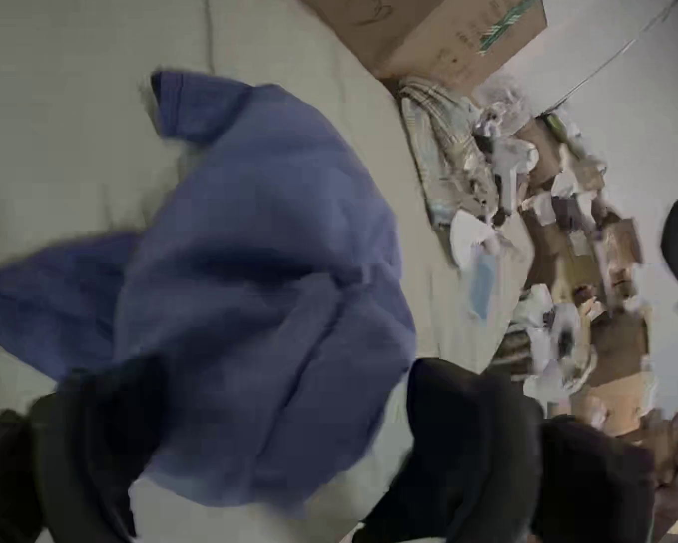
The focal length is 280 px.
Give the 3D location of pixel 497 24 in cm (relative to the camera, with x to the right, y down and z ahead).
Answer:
(44.5, -59.0, 46.5)

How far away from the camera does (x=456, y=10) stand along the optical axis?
388mm

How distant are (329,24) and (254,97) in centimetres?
55.2

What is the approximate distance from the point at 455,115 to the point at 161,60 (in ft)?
1.76

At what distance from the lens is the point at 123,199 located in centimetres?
15.9

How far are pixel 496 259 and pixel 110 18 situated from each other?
0.76 m

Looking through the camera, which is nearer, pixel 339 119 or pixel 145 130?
pixel 145 130

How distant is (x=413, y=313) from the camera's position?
1.069 feet

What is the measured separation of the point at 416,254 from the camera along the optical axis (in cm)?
36.6

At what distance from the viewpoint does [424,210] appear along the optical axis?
0.42 metres

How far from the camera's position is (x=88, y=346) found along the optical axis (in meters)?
0.12

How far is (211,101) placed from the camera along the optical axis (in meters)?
0.20

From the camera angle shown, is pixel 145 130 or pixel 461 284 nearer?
pixel 145 130

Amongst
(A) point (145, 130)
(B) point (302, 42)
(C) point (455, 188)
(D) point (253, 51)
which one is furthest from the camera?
(C) point (455, 188)

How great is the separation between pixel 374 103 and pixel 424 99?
0.439ft

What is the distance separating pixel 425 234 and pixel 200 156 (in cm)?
31.2

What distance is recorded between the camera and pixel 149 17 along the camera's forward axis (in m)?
0.21

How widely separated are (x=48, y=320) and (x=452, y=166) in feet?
2.03

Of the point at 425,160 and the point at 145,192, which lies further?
the point at 425,160

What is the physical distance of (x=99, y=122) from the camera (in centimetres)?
15.2

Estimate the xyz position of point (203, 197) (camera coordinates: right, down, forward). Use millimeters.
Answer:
(-80, -43, 150)

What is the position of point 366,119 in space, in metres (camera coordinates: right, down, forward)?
(0.051, -0.240, 0.410)

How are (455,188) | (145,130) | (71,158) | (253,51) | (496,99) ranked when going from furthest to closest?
1. (496,99)
2. (455,188)
3. (253,51)
4. (145,130)
5. (71,158)
